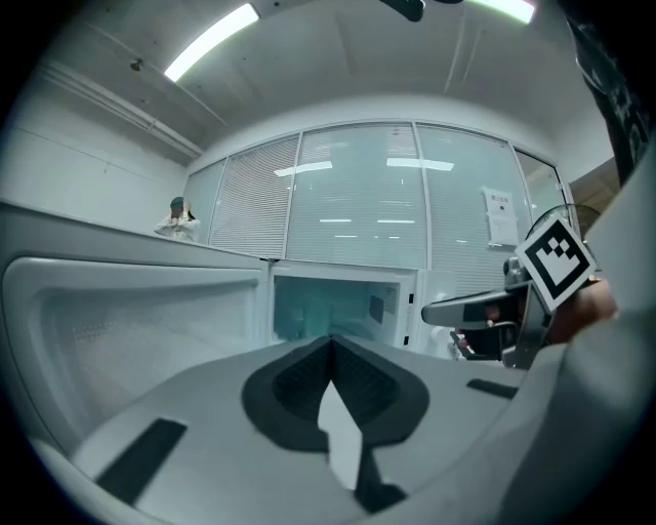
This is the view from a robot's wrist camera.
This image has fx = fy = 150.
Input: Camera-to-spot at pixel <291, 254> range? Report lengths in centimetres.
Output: 120.9 centimetres
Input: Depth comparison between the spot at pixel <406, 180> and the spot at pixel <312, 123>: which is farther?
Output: The spot at pixel <312, 123>
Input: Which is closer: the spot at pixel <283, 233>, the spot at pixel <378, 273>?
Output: The spot at pixel <378, 273>
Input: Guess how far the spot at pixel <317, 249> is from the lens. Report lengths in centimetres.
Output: 115.9 centimetres
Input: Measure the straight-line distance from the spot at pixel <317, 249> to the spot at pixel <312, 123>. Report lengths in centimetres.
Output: 133.4 centimetres
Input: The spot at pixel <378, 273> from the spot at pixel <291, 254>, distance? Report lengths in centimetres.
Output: 97.6 centimetres
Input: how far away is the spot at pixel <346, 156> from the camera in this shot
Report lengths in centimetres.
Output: 115.8 centimetres
